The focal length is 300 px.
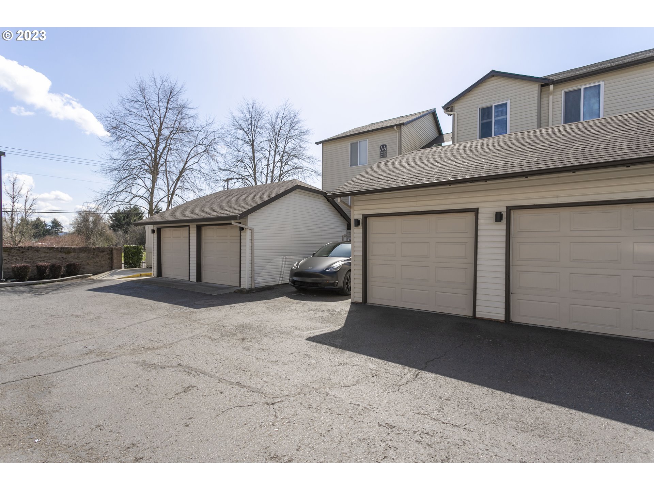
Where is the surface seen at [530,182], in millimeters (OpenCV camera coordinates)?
(3754, -1153, 5543)

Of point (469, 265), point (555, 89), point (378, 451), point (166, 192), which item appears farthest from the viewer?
point (166, 192)

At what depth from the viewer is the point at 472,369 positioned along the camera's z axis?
3.76 metres

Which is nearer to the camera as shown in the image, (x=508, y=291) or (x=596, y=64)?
(x=508, y=291)

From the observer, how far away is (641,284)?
467cm

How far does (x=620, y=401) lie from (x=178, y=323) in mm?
6560

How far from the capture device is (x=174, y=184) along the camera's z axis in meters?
22.5

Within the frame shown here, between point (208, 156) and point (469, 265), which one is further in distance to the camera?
point (208, 156)

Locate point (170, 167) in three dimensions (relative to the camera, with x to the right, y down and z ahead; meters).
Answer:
(-11.64, -5.75, 22.30)

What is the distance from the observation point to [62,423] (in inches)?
102

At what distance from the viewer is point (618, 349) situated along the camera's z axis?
431 cm

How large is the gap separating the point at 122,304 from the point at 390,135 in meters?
12.8

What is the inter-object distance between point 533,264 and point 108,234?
87.5 feet

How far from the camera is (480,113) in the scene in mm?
12023

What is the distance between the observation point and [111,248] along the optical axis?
1517 centimetres

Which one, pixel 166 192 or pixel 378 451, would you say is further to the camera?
pixel 166 192

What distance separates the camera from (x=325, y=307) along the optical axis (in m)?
7.30

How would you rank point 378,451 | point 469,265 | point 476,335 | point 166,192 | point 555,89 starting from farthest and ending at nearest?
point 166,192, point 555,89, point 469,265, point 476,335, point 378,451

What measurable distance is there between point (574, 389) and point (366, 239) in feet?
16.0

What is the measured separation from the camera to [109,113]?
2042 cm

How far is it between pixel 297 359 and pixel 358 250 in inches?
154

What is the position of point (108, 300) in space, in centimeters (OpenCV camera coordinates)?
(-604, 153, 830)

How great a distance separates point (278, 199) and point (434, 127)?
11875 millimetres
